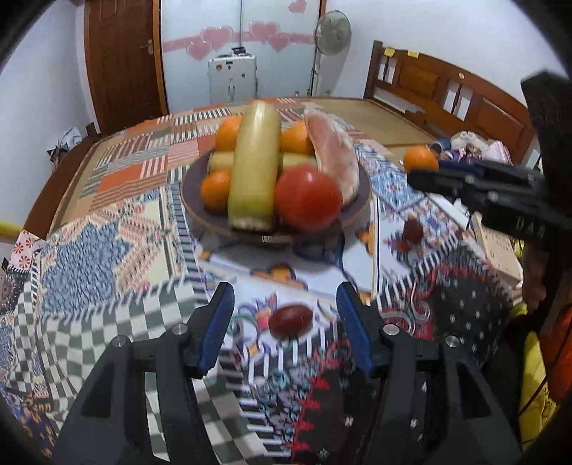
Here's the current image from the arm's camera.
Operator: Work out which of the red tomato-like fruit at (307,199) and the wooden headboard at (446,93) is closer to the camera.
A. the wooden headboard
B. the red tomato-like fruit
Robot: B
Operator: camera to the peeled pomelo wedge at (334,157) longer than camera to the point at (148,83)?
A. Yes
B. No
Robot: B
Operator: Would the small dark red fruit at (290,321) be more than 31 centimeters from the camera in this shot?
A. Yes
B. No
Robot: B
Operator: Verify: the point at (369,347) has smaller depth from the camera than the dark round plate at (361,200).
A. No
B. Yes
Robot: B
